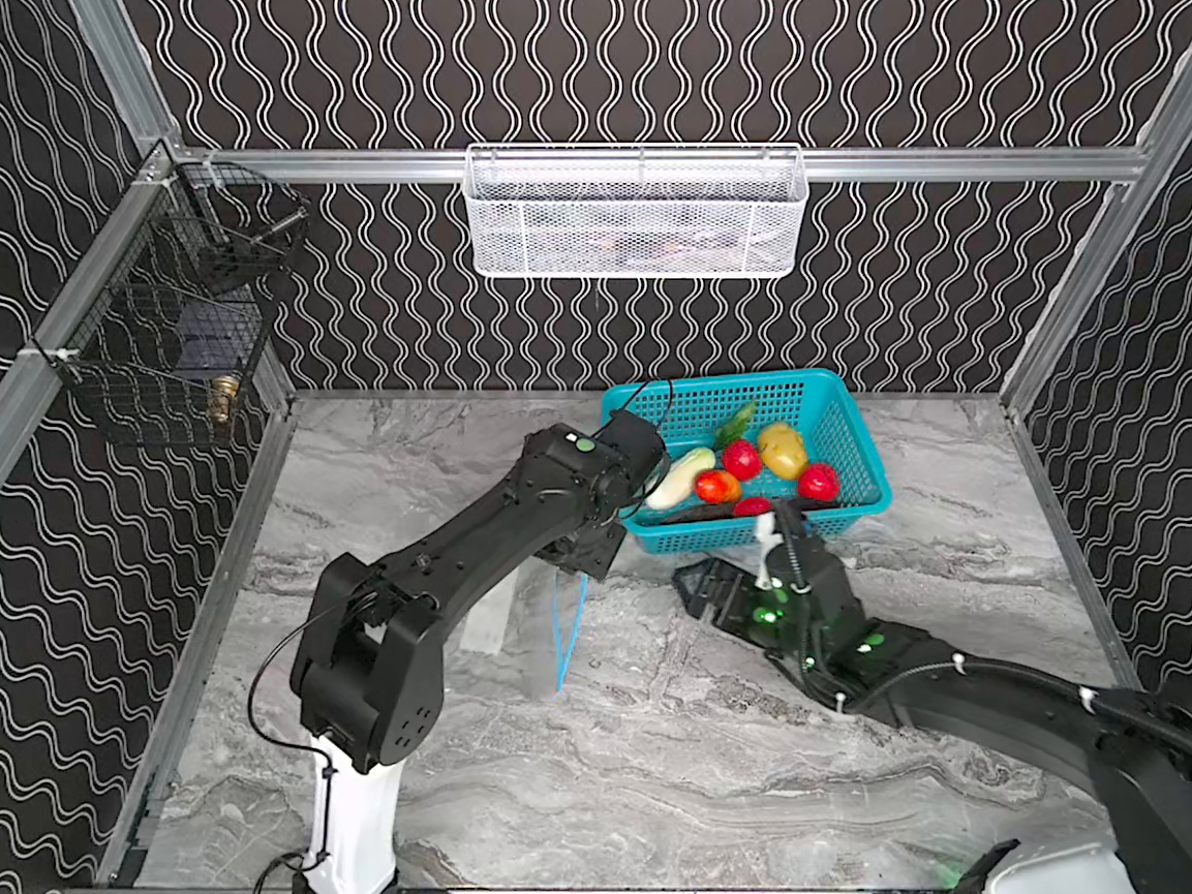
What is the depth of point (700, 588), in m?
0.784
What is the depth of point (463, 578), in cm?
53.7
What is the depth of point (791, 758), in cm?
87.6
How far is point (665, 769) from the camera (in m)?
0.868
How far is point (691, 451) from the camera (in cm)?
109.5
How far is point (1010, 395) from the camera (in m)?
1.244
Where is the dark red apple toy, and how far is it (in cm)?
(742, 461), 107.8 cm
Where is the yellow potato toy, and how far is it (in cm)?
(781, 450), 110.3 cm
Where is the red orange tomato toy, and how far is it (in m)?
(713, 486), 1.045 m
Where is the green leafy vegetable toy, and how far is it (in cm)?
(733, 431), 111.6 cm
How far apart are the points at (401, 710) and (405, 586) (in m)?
0.080
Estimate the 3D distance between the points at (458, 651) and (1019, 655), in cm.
69.2
